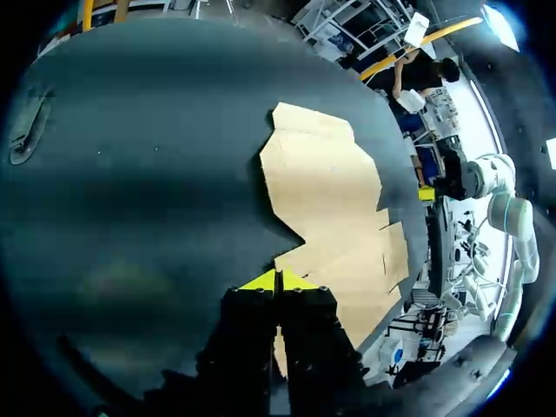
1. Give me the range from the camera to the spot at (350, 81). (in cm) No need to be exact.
42 cm or so.
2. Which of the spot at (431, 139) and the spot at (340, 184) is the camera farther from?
The farther one is the spot at (431, 139).
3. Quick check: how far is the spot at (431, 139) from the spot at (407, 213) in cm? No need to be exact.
Straight line: 406 cm.
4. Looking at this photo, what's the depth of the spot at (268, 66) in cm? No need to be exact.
It's roughly 24 cm from the lens.
